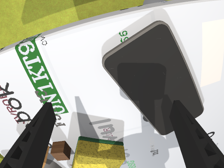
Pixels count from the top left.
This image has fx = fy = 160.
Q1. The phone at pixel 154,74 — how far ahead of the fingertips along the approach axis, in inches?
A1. 2.0 inches

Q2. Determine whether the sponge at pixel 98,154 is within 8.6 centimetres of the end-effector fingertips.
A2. no

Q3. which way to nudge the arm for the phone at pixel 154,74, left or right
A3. right

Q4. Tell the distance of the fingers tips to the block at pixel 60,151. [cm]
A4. 13.7 centimetres

